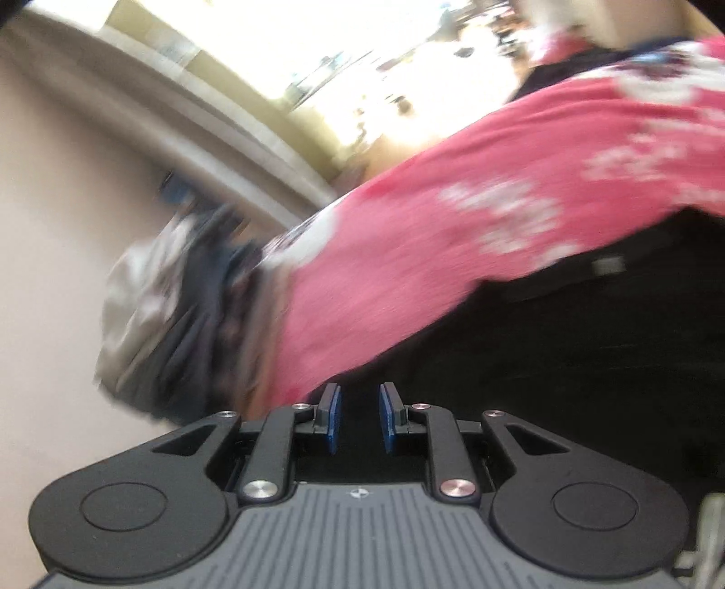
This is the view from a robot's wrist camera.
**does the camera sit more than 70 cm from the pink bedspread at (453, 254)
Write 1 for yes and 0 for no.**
0

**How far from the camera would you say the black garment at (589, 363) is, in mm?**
179 mm

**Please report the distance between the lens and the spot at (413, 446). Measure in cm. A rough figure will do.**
9 cm

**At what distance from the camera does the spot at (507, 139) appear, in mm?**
309 mm

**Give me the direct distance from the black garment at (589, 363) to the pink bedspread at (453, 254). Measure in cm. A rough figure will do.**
16 cm

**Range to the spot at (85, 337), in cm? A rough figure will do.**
78 cm

